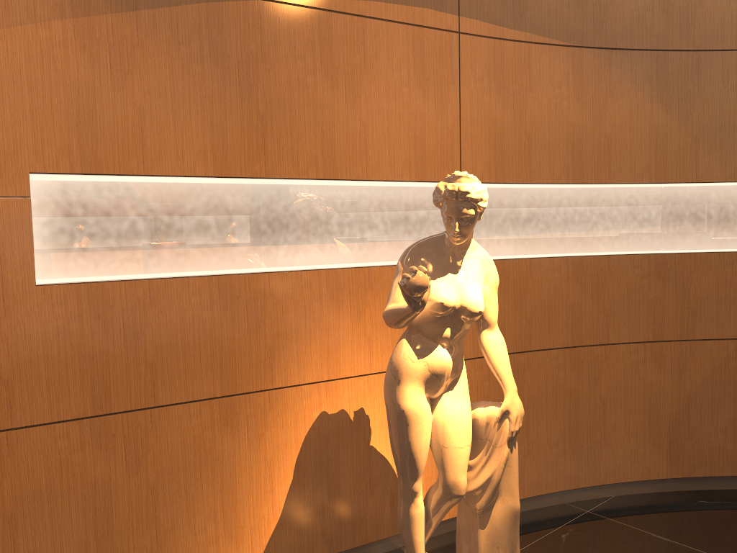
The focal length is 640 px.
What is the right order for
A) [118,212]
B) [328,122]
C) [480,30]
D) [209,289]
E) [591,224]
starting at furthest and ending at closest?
[591,224], [480,30], [328,122], [209,289], [118,212]

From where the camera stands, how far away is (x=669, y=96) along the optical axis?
11.9 feet

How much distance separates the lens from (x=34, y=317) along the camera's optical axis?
232 cm

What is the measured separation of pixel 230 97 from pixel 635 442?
297 cm

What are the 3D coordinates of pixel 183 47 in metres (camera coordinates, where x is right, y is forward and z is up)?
(-0.73, 2.53, 0.91)

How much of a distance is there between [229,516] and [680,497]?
8.77 ft

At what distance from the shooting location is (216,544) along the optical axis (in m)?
2.71

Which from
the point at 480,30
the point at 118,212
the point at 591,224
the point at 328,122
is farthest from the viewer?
the point at 591,224

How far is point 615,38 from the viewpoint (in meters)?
3.55

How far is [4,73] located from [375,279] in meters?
1.69

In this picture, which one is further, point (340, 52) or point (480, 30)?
point (480, 30)

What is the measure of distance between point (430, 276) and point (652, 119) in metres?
2.02

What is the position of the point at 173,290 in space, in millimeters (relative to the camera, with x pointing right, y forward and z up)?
(-782, 2565, -56)

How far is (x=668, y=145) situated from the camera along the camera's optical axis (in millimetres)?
3655

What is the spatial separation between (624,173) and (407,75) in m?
1.44

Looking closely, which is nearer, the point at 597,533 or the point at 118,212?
the point at 118,212

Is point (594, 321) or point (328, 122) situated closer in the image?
point (328, 122)

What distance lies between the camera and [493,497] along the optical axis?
2.56 m

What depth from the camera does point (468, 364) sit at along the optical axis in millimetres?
3349

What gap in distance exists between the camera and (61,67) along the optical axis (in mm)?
2318

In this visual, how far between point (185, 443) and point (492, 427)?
126cm

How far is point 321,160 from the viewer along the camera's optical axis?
286 cm

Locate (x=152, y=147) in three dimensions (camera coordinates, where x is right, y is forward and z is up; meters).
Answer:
(-0.84, 2.49, 0.50)
